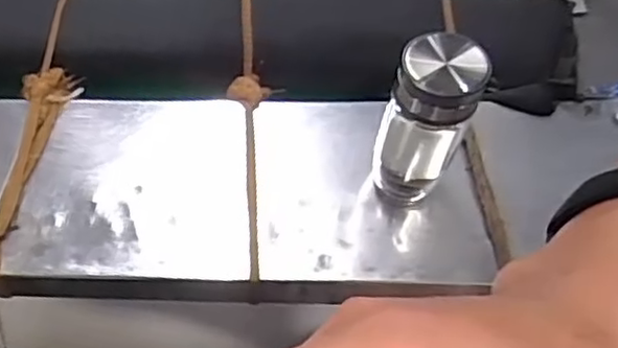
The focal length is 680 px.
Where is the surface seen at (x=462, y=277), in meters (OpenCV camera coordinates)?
(0.150, 0.105, 0.724)

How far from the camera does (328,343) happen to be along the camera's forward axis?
227 mm

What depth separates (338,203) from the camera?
2.515 feet

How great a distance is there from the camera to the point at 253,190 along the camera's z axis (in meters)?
0.759

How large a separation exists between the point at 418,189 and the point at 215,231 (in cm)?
22.3

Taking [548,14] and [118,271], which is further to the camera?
[548,14]

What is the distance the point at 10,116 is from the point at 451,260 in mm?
536

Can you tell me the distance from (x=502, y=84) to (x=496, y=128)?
5.2 cm

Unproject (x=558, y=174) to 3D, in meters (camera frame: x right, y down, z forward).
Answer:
(0.264, 0.000, 0.799)

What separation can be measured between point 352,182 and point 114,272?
285 mm

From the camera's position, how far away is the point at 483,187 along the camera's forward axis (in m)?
0.774

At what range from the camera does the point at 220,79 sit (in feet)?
2.967

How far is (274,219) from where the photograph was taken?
0.745m

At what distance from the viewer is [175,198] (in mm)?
741

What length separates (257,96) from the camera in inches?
32.46

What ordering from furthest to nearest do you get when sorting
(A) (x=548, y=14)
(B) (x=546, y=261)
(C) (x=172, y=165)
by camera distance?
(A) (x=548, y=14) > (C) (x=172, y=165) > (B) (x=546, y=261)

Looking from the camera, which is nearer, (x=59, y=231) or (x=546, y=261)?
(x=546, y=261)

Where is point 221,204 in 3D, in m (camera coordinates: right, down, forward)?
(-0.098, 0.034, 0.746)

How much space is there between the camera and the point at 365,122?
2.722ft

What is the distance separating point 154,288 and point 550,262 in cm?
48.6

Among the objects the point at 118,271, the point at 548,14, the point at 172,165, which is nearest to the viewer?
the point at 118,271

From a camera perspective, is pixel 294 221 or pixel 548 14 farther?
pixel 548 14

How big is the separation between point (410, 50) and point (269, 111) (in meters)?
0.226
